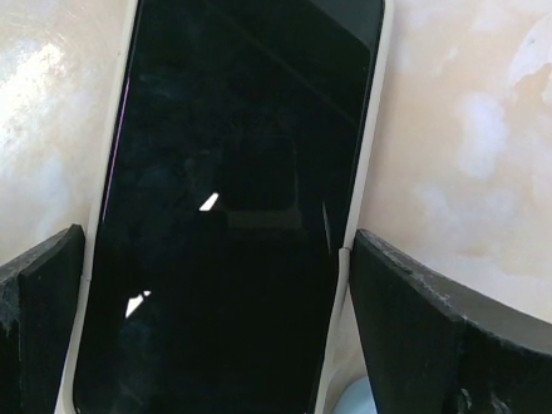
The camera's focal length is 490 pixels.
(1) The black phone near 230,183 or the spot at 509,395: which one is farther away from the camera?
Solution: black phone near 230,183
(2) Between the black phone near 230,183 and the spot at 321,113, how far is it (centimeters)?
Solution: 3.3
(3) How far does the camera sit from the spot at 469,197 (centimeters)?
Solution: 15.9
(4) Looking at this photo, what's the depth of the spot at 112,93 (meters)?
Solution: 0.136
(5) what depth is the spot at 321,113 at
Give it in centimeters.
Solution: 14.1
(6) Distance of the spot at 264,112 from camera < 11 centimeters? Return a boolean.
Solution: False
